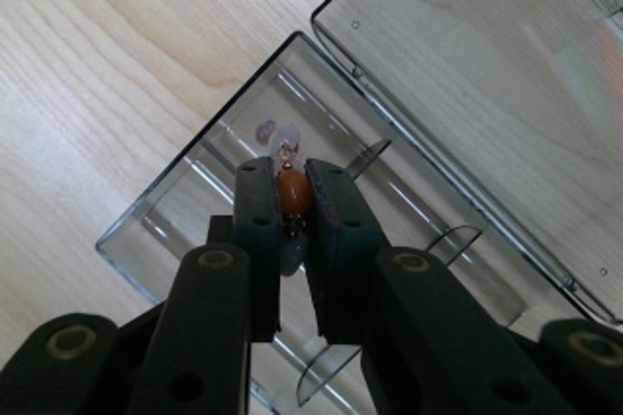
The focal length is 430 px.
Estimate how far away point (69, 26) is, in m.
0.212
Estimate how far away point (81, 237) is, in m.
0.222
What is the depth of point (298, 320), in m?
0.222
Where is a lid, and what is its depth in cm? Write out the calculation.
Pixel: (516, 75)
Edges: (453, 182), (620, 15)
Apparent size = √((620 − 453)² + (182 − 15)²) = 236 px
Real size ≈ 11.2 cm
Depth = focal length × real size / apparent size = 430 × 11.2 / 236 = 20.4 cm
